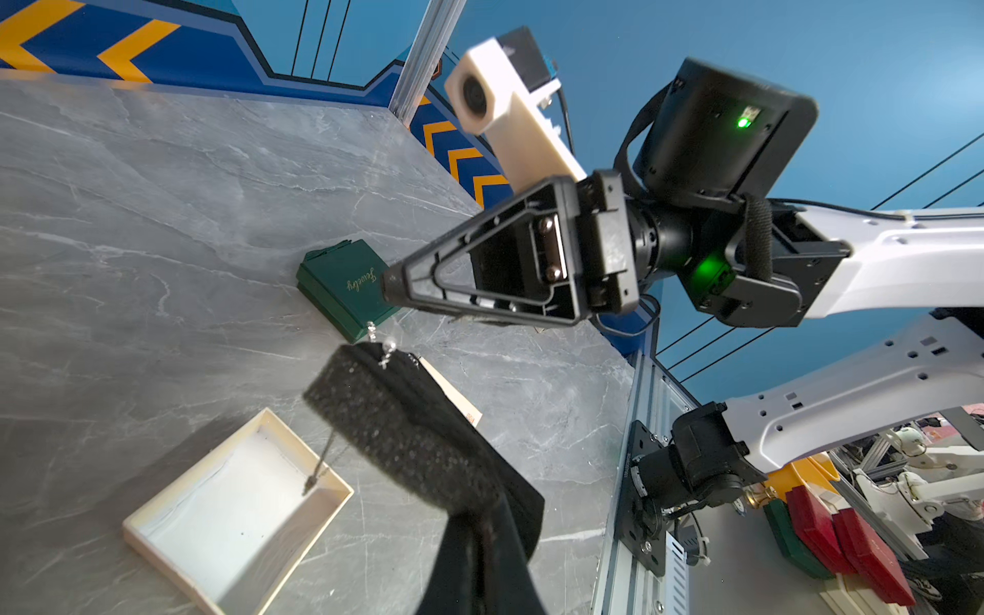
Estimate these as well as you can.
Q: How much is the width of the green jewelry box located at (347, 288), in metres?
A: 0.10 m
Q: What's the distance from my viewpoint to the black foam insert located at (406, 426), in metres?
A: 0.08 m
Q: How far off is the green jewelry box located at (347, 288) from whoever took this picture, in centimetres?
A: 34 cm
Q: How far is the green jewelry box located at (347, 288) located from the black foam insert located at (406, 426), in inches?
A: 12 in
